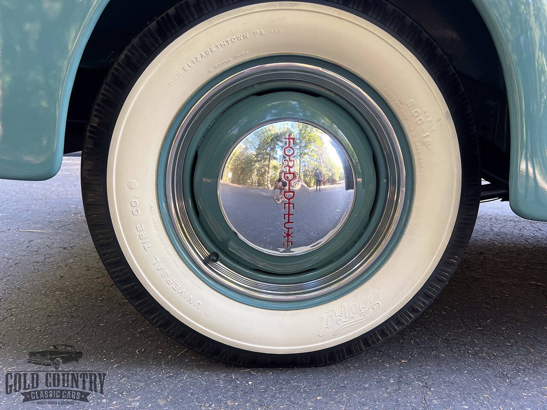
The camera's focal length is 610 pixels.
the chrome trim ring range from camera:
1085 mm
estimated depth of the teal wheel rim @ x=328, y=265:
1137 mm
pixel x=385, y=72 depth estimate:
1028 mm
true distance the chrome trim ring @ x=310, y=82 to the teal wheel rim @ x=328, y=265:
335 mm
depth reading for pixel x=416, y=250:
1085 mm
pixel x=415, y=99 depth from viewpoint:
1036 mm
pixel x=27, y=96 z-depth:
936 mm
